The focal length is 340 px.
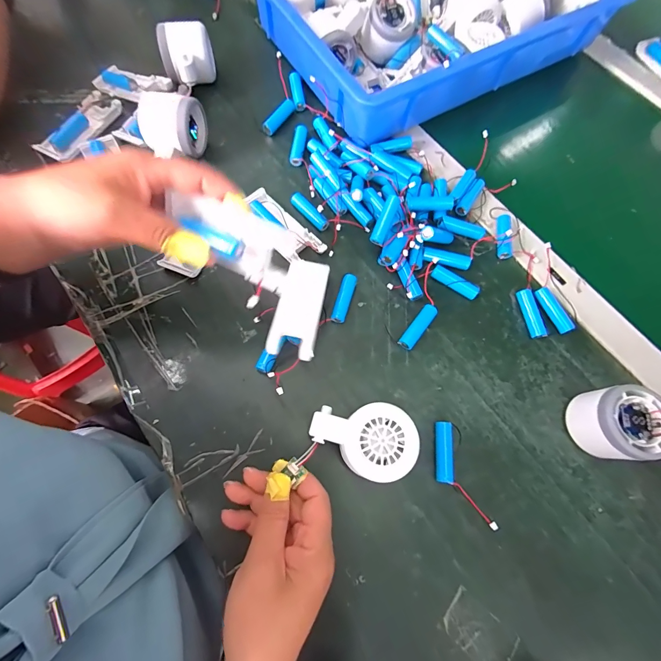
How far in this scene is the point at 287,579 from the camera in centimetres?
21.5

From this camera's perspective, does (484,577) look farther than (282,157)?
No

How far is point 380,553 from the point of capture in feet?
0.918

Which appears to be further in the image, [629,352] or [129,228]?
[629,352]

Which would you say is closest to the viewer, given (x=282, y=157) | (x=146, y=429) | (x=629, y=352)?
(x=146, y=429)

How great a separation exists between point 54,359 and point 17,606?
3.590 ft

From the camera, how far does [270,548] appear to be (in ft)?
0.733

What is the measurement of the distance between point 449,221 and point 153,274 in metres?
0.319

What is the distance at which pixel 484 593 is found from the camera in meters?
0.273

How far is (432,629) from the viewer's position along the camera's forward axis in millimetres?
264

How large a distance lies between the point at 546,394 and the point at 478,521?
5.40 inches

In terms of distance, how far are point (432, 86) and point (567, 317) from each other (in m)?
0.280

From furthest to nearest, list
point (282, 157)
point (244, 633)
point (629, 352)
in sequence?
point (282, 157) → point (629, 352) → point (244, 633)

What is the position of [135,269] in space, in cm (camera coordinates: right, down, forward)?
(-20.2, -6.3, 35.1)

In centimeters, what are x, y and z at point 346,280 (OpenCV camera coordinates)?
(1.7, -5.1, 34.6)

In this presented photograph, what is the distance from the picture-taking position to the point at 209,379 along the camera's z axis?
0.323 m

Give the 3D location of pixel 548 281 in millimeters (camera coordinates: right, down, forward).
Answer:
(235, -52, 366)

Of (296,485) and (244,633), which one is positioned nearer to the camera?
(244,633)

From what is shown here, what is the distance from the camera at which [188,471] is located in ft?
0.960

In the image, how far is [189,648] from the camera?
232mm

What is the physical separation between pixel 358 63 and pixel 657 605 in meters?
0.622

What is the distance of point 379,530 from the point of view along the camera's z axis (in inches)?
11.29

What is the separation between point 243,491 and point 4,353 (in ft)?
3.842
